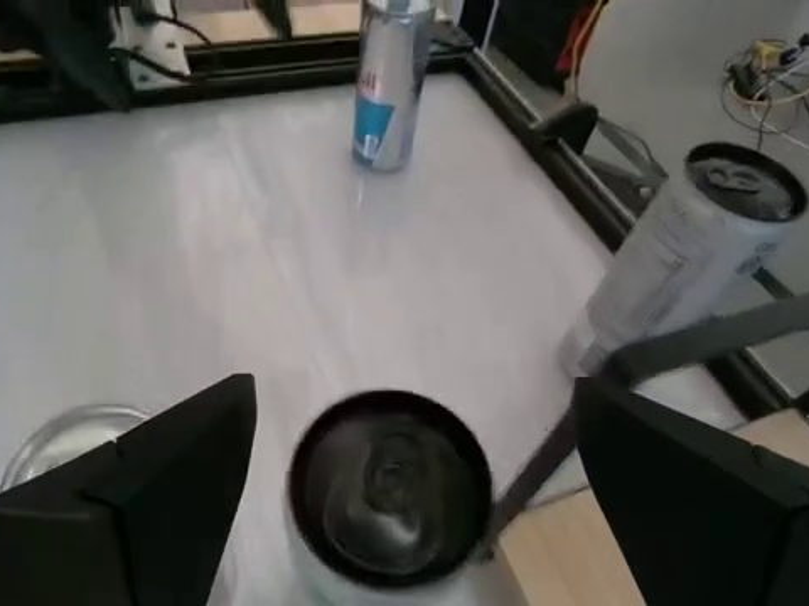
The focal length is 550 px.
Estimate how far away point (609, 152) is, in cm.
204.8
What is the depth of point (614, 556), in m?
0.246
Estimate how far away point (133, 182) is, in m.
0.433
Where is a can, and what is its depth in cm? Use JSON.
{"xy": [723, 211], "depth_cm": 23.6}
